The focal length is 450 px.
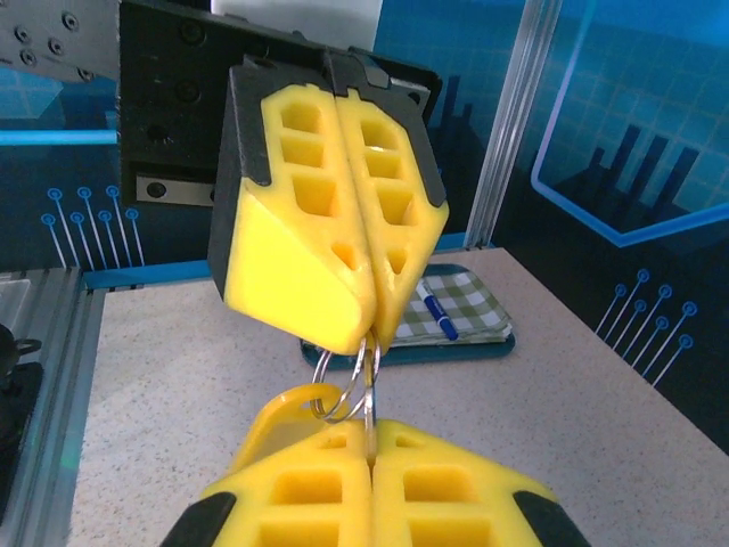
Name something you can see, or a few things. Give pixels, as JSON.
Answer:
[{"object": "keyring", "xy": [351, 388]}]

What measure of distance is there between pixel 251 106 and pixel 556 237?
74.6cm

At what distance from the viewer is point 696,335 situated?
1.815 ft

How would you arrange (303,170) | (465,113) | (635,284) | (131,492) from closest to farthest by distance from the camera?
(303,170) < (131,492) < (635,284) < (465,113)

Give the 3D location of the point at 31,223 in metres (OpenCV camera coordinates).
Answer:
(-0.483, -0.078, 0.636)

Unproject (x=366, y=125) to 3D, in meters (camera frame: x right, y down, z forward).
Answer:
(0.000, -0.039, 0.114)

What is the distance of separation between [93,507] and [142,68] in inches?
17.32

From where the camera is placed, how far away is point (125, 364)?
54.9 cm

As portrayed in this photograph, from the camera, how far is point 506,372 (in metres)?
0.61

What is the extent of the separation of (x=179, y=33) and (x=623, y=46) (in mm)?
680

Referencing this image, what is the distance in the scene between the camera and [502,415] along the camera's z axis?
545 mm

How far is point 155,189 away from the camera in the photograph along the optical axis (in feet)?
0.48

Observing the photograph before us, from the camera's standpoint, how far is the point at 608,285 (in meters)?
0.67

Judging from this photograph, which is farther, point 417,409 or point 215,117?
point 417,409

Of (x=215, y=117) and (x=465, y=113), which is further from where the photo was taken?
(x=465, y=113)

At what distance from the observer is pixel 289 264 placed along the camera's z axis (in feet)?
0.29

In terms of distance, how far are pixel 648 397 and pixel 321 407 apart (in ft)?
2.08

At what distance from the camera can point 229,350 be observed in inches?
23.10
